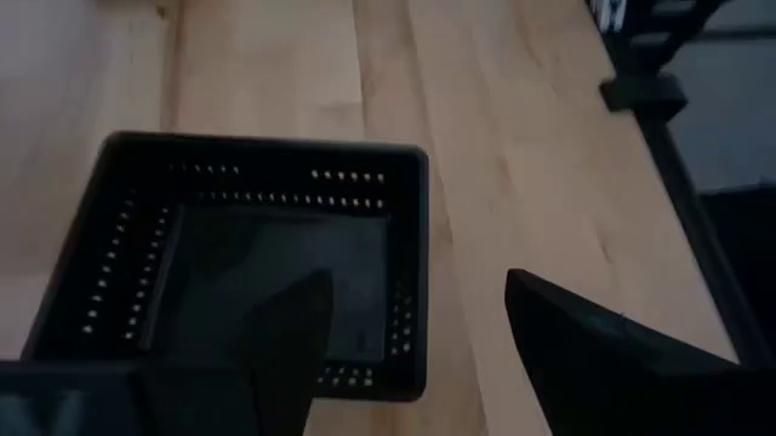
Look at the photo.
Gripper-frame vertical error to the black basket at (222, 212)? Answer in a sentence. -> You'd move 0.028 m down.
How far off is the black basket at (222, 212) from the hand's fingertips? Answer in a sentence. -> The black basket at (222, 212) is 0.196 m away.
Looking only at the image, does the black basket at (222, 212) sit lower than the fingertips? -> No.
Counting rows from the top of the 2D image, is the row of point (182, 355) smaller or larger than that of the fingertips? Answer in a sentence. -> The row number is larger for point (182, 355).
